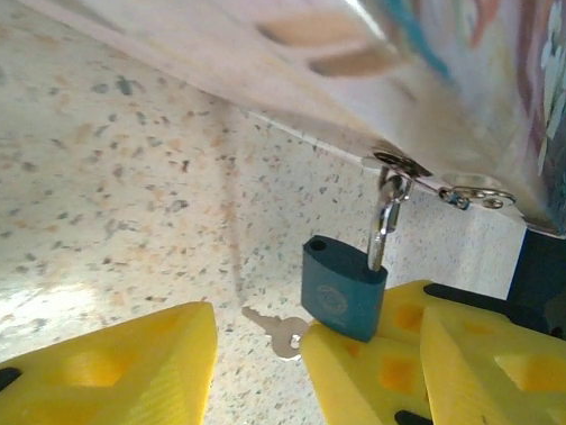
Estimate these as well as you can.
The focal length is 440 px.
In its own camera frame, must the tool tip rise or drop to point straight at the small metal key located at [285, 331]?
(A) down
(B) up
A
How far does the small metal key located at [285, 331] sit to either side of the jaws, in meters?
0.010 m to the left
How far to the left or right of where the gripper is pointing is the small padlock located at [343, 278], in meters?
0.007 m to the right
How far should the end effector advance along its axis to be level with the small padlock located at [343, 278]?
(A) 0.023 m
(B) 0.011 m
(C) 0.049 m
A
